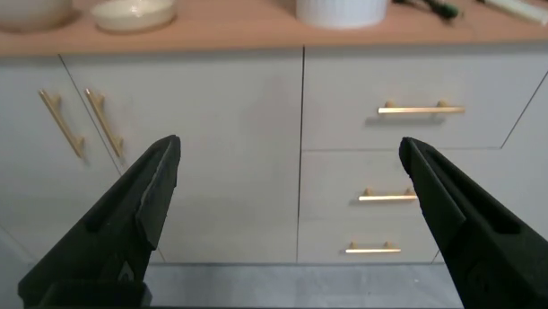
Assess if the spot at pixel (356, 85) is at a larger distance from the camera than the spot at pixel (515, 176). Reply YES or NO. NO
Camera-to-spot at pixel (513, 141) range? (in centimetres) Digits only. 54.6
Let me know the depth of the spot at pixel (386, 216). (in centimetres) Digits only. 68.8
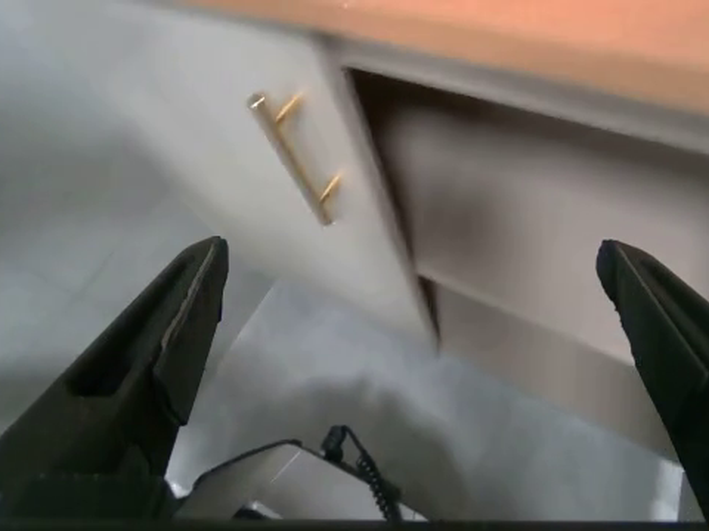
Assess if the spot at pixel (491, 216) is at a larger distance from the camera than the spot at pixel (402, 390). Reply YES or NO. NO
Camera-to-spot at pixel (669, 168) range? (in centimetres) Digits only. 53.6
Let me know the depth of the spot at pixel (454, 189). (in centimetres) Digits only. 60.2
